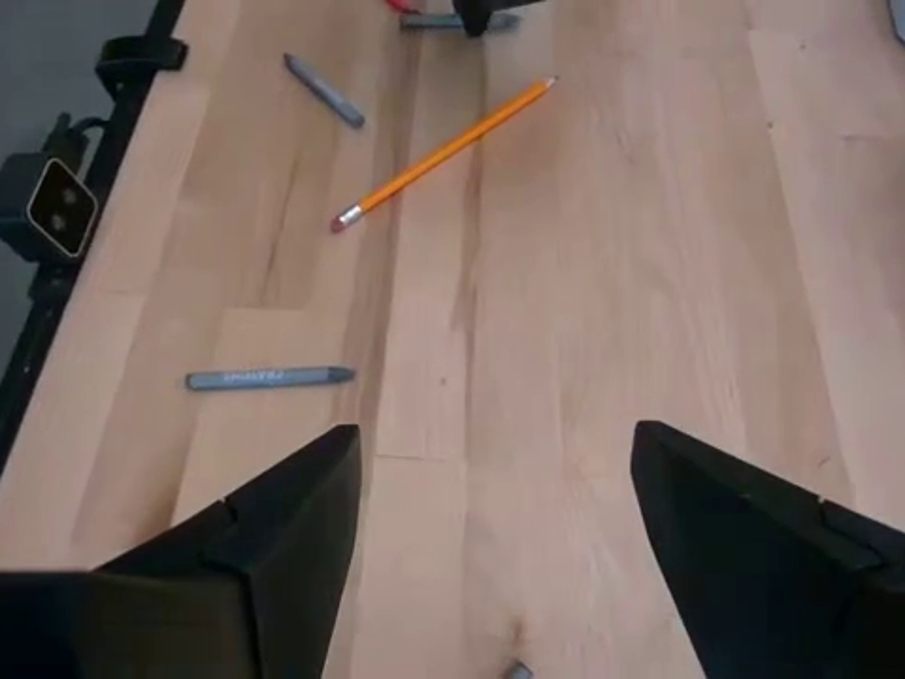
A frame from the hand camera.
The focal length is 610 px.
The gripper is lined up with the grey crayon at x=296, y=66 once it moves 10.7 cm left and 8.7 cm up.
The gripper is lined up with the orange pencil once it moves 4.7 cm right and 6.4 cm up.
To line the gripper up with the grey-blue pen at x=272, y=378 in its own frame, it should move 9.7 cm left and 7.4 cm down.
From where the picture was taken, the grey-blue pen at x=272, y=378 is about 31.9 cm away.
